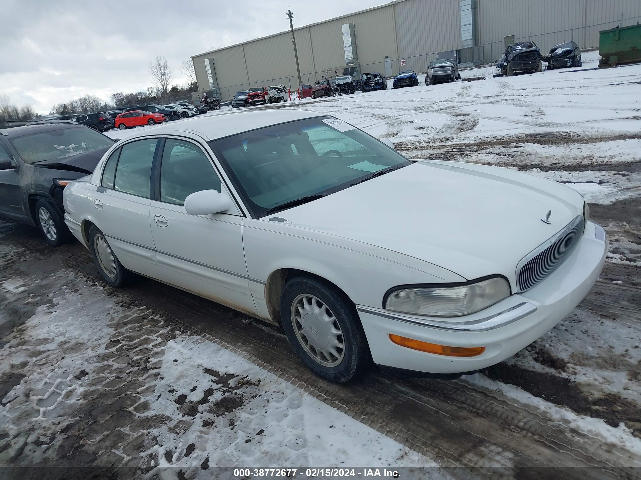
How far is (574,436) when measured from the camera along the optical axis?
2.25 m

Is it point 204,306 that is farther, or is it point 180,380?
point 204,306

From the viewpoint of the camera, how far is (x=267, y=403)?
9.18 feet

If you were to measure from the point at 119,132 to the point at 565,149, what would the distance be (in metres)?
28.5

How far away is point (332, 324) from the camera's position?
2.68 metres

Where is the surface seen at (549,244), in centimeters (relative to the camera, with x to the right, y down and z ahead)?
(123, 2, 254)

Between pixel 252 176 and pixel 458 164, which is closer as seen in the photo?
pixel 252 176

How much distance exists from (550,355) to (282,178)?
203 cm

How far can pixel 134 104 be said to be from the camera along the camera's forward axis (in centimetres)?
7431

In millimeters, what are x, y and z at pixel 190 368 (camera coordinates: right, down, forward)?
(-893, 888, 3258)

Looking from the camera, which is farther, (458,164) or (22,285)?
(22,285)

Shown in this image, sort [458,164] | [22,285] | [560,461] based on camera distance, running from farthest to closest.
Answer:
[22,285], [458,164], [560,461]

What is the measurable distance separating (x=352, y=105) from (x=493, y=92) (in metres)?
6.25

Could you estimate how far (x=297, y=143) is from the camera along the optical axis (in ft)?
11.8

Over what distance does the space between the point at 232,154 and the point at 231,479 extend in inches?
81.0

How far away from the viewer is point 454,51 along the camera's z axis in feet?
135

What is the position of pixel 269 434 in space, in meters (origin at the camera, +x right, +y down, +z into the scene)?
(-0.28, 1.05, 2.54)

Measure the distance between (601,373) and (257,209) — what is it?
2.21m

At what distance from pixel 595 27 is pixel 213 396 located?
42.7m

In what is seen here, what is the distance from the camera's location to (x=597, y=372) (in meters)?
2.63

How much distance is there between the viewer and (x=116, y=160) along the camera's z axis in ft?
14.5

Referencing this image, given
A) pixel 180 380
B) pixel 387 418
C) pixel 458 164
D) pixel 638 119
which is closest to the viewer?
pixel 387 418

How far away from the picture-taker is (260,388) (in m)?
2.93
